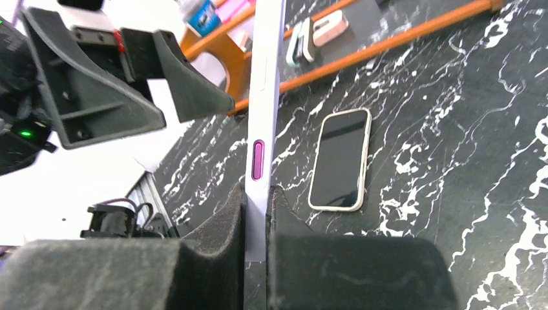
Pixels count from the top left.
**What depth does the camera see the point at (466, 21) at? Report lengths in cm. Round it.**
~38 cm

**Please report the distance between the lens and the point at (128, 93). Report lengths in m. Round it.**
~0.19 m

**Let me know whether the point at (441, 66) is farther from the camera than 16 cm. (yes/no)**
Yes

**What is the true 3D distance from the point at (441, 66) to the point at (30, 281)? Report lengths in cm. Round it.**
~44 cm

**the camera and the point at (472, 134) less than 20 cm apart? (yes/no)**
No

